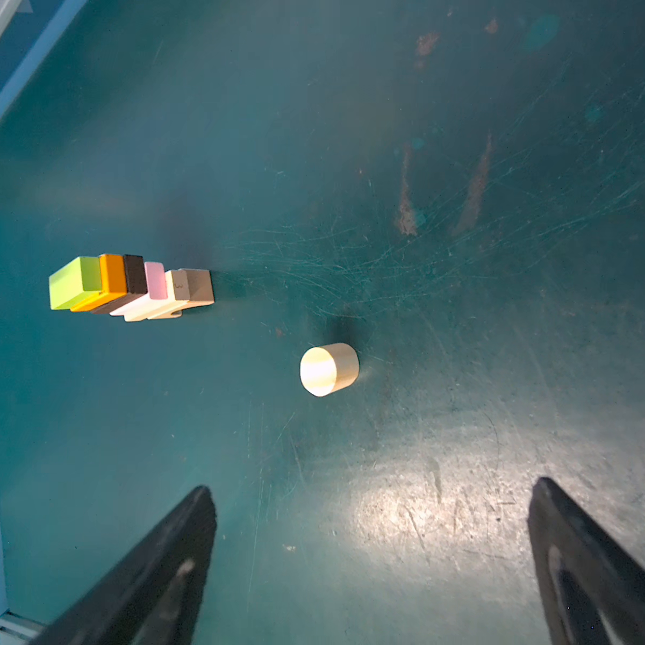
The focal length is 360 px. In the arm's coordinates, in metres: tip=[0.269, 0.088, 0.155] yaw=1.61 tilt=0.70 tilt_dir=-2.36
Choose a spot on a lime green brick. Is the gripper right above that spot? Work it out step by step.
Lime green brick: at (74, 283)
Spot straight below the gripper: (475, 388)
Offset right in the image ≈ -0.256 m
Offset up in the image ≈ 0.064 m
Image right, in the arm's axes = (cos(yaw), sin(yaw)) = (cos(1.61), sin(1.61)) = (-0.039, 0.999)
Image up, in the arm's axes = (-sin(yaw), cos(yaw)) = (-0.999, -0.039)
Move = offset right * image right + offset up * image up = -0.256 * (-0.039, 0.999) + 0.064 * (-0.999, -0.039) = (-0.054, -0.258) m
Goal = tip + move = (0.269, 0.088) + (-0.054, -0.258) = (0.215, -0.170) m
Length of the move = sqrt((-0.054)^2 + (-0.258)^2) = 0.264 m
Lined up (within 0.02 m)? 0.264 >= 0.02, so no
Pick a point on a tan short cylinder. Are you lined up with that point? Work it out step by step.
Tan short cylinder: at (332, 361)
Spot straight below the gripper: (475, 388)
Offset right in the image ≈ -0.086 m
Offset up in the image ≈ 0.013 m
Image right, in the arm's axes = (cos(yaw), sin(yaw)) = (cos(1.61), sin(1.61)) = (-0.039, 0.999)
Image up, in the arm's axes = (-sin(yaw), cos(yaw)) = (-0.999, -0.039)
Move = offset right * image right + offset up * image up = -0.086 * (-0.039, 0.999) + 0.013 * (-0.999, -0.039) = (-0.010, -0.086) m
Goal = tip + move = (0.269, 0.088) + (-0.010, -0.086) = (0.259, 0.002) m
Length of the move = sqrt((-0.010)^2 + (-0.086)^2) = 0.087 m
Lined up (within 0.02 m)? 0.087 >= 0.02, so no
